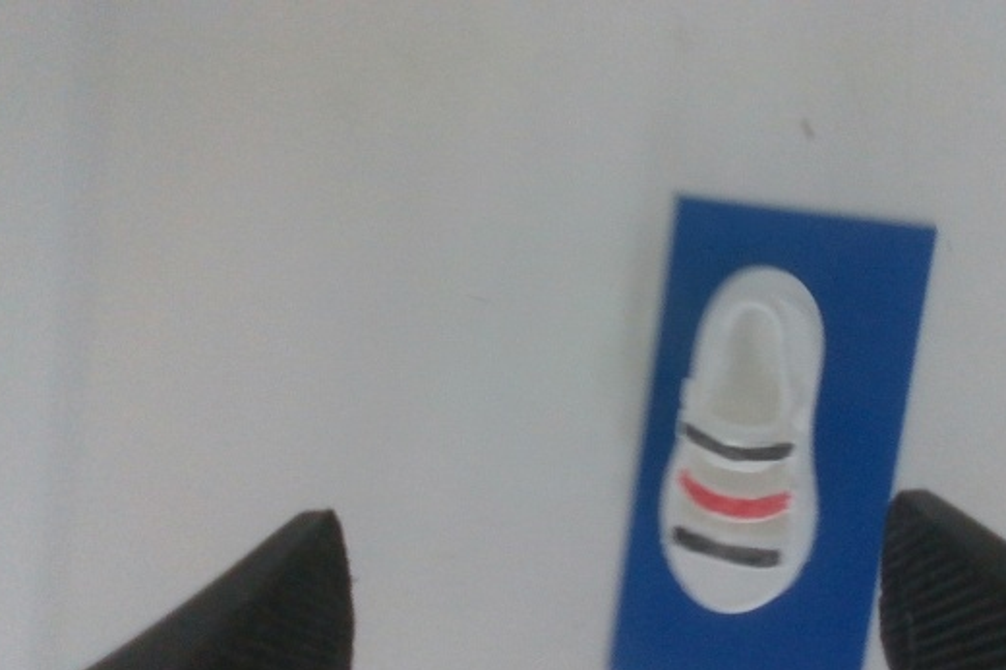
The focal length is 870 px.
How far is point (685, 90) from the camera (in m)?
0.35
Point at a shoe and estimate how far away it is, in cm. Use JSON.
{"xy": [743, 446], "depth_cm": 31.6}
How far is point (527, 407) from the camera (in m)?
0.37
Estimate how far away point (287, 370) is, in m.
0.41
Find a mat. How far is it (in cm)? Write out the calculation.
Pixel: (865, 368)
Endpoints: (643, 435), (894, 472)
Span in the image = sqrt((894 - 643)**2 + (472 - 435)**2) = 254 px
Physical span ~ 9.6 cm
Distance = focal length * physical span / span in the image = 870 * 9.6 / 254 = 32.9 cm
